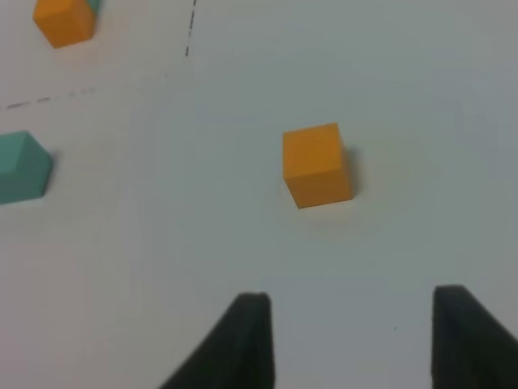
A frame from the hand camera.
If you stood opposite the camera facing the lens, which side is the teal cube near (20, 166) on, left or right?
Right
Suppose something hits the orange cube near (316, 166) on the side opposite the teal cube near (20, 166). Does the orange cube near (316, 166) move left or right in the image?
Left
